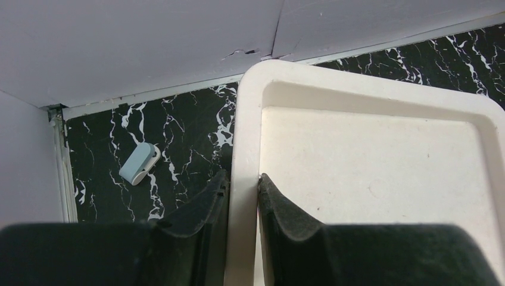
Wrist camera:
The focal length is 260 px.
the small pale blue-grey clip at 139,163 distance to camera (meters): 0.371
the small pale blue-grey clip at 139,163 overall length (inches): 2.5
